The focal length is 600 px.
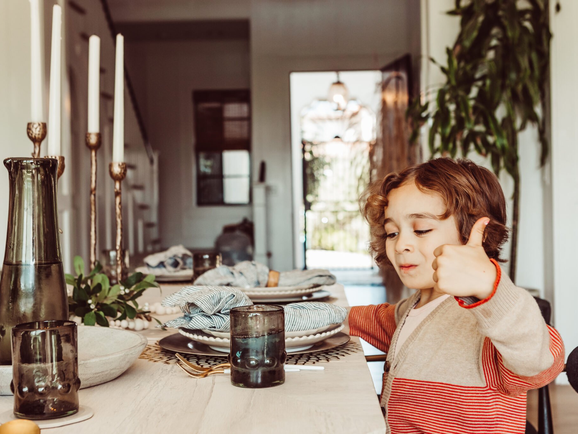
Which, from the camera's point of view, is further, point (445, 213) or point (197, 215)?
point (197, 215)

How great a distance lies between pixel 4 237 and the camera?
3426 mm

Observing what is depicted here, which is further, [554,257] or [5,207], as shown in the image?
[5,207]

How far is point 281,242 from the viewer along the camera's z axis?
6606 millimetres

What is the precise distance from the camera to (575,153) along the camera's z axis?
2810mm

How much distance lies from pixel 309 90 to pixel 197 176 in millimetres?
1984

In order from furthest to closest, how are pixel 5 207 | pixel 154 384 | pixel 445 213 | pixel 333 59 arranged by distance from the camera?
pixel 333 59, pixel 5 207, pixel 445 213, pixel 154 384

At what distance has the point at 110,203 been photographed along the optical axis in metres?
5.13

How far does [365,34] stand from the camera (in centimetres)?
643

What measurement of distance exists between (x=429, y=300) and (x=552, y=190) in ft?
6.71

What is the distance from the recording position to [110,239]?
16.7ft

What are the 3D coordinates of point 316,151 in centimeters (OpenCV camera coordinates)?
(37, -87, 787)

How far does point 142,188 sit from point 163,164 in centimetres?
179

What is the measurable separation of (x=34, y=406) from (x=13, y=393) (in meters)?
0.03

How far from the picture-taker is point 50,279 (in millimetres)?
749

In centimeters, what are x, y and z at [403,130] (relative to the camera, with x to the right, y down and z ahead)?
(96, -72, 499)

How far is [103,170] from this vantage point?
509 centimetres

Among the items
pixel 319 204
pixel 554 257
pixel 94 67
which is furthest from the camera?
pixel 319 204

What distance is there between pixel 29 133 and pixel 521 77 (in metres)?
2.26

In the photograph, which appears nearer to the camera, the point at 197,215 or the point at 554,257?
the point at 554,257

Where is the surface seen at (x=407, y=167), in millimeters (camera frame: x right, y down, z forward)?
(227, -95, 1143)

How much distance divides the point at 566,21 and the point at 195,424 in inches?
112

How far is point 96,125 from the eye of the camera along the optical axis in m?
1.33
